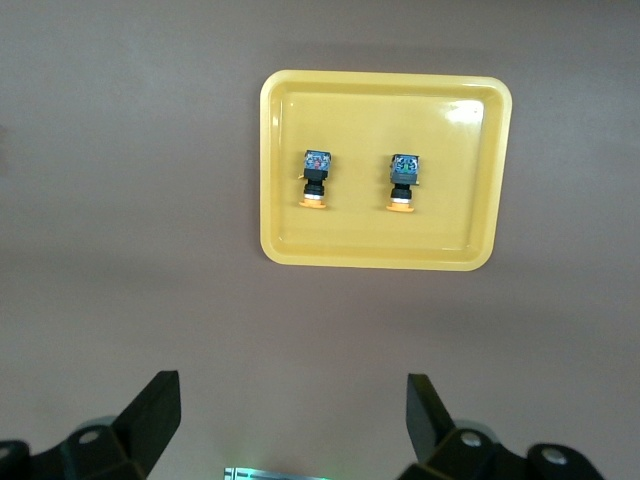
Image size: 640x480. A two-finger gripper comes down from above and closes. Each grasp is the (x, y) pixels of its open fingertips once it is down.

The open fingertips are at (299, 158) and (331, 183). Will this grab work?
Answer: Yes

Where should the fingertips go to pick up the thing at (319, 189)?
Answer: [[297, 176], [334, 180]]

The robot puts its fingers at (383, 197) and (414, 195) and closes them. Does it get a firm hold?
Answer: Yes

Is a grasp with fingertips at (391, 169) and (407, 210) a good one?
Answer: No

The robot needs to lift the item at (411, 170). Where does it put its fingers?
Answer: [[381, 181], [421, 183]]

